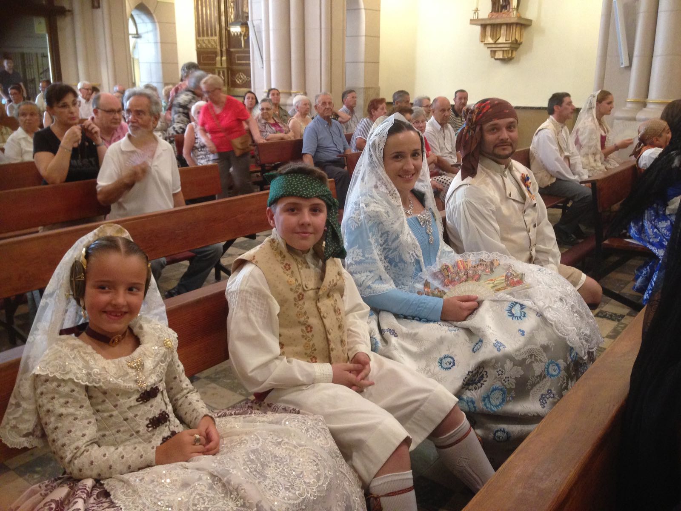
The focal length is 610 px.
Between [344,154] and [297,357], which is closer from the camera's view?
[297,357]

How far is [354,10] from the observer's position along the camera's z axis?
1059cm

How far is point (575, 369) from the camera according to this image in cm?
249

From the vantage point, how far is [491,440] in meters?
2.37

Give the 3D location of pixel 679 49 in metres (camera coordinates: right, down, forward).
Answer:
(3.98, -2.42, 7.12)

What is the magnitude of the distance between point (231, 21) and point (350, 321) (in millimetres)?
13612

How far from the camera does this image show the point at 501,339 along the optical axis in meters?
2.32

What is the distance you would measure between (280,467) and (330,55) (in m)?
9.14

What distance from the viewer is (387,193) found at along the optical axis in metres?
2.56

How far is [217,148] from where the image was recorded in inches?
241

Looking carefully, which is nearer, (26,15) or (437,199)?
(437,199)

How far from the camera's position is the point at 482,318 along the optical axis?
7.79ft

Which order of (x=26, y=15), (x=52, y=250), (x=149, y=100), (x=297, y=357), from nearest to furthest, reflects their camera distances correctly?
1. (x=297, y=357)
2. (x=52, y=250)
3. (x=149, y=100)
4. (x=26, y=15)

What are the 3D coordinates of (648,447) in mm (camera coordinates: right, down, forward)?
(629, 392, 1237)

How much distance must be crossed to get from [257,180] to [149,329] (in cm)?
581

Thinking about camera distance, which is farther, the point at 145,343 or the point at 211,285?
the point at 211,285

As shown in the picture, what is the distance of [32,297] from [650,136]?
4.92 m

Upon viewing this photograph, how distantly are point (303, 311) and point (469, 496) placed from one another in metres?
0.96

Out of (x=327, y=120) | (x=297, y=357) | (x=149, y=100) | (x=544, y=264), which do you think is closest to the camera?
(x=297, y=357)

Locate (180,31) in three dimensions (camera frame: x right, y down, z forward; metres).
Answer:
(-4.15, -5.81, 15.74)

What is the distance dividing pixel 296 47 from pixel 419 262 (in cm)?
798

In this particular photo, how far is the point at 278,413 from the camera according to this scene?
1.81 m

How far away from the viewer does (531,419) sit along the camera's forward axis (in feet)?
7.72
